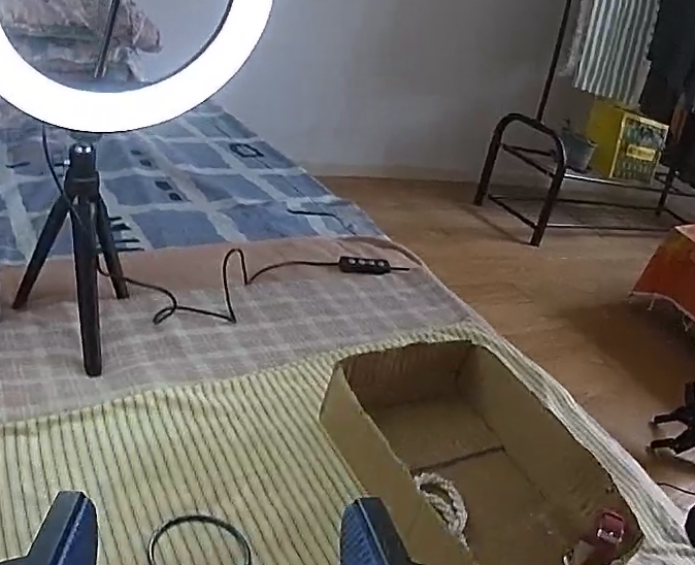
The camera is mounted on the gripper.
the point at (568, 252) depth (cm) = 212.1
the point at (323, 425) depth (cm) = 53.9
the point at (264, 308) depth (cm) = 68.8
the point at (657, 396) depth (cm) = 142.2
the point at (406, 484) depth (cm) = 42.6
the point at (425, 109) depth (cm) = 225.5
